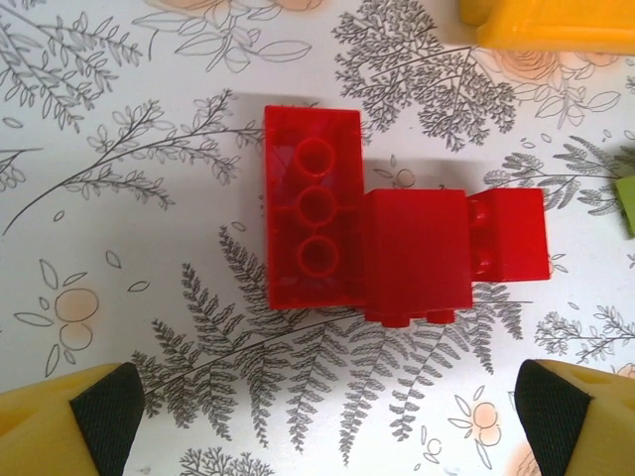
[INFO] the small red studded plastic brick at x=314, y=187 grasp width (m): 0.031
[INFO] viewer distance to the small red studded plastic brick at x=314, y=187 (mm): 124
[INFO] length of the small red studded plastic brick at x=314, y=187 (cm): 6.3
